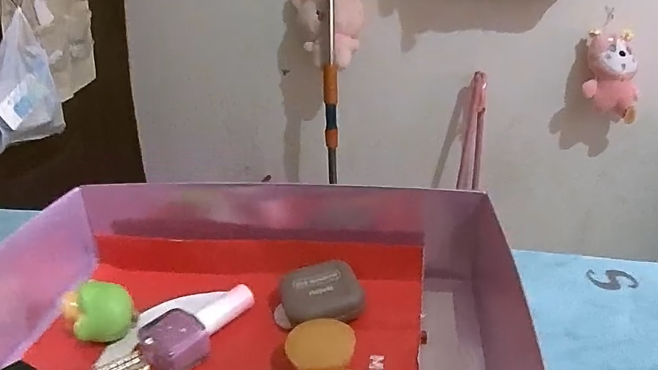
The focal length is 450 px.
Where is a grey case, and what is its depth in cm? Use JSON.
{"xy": [322, 295], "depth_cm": 26.3}
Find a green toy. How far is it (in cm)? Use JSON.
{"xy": [98, 309], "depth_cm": 23.8}
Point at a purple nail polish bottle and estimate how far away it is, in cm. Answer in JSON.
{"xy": [174, 340], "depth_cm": 23.0}
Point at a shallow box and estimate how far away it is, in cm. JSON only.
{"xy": [507, 331], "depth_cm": 20.5}
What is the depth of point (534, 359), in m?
0.160
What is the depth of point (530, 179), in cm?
125.0
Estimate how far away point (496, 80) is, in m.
1.119
